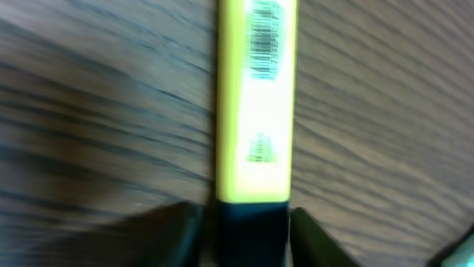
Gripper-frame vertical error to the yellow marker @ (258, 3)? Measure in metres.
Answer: 0.068 meters up
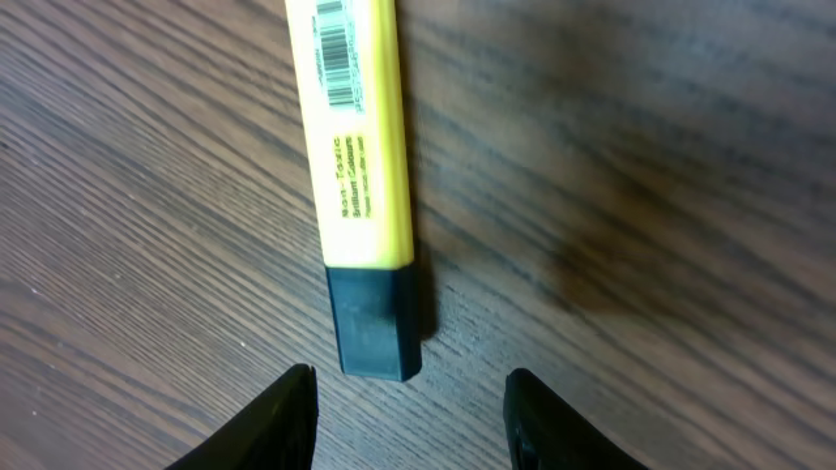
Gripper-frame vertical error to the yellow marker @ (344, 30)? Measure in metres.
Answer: 0.073 meters up
